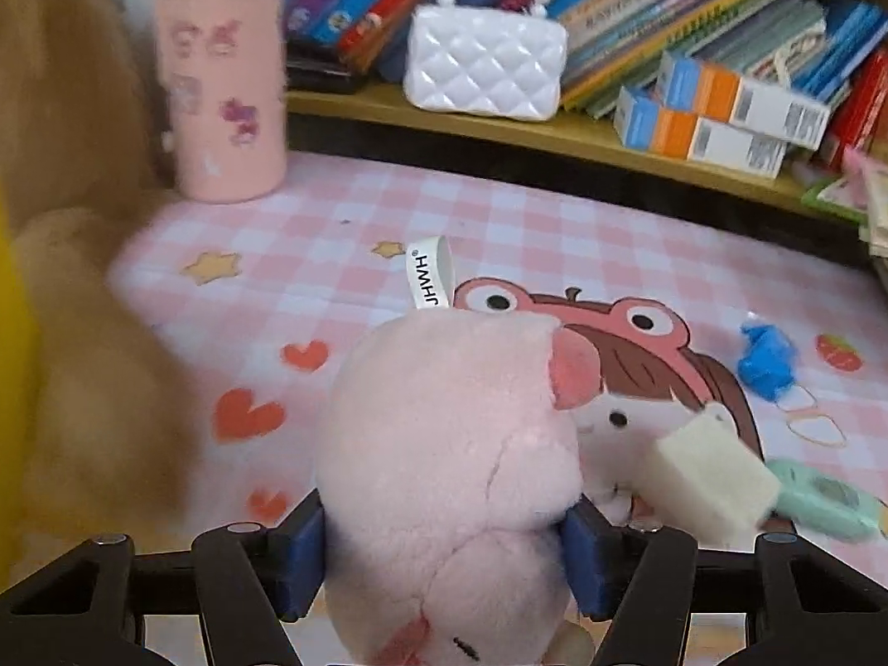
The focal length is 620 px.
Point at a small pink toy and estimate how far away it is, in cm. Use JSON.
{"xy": [448, 460], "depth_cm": 12.3}
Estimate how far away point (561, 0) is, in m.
0.452
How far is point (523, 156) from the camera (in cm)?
49.9
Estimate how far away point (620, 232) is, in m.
0.438
